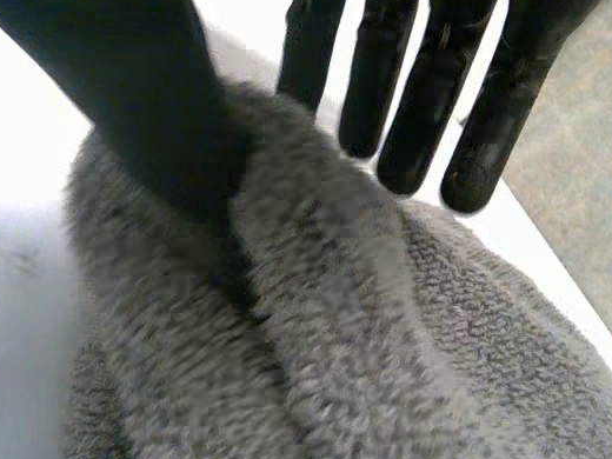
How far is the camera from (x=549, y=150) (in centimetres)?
73.6

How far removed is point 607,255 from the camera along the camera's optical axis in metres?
0.627

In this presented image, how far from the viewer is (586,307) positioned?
0.604 m

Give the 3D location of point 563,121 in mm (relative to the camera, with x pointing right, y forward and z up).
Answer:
(416, 730, 174)

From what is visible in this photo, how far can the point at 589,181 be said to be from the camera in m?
0.673

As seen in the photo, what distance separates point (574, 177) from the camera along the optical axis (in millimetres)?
690

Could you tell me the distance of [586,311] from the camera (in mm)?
596

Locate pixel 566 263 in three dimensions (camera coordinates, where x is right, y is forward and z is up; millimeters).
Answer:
(380, 665, -49)

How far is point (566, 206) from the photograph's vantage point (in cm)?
68.9

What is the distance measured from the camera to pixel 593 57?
2.366ft

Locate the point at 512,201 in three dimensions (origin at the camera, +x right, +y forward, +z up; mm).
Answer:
(325, 718, 44)

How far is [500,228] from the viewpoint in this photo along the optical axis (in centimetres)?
57.3
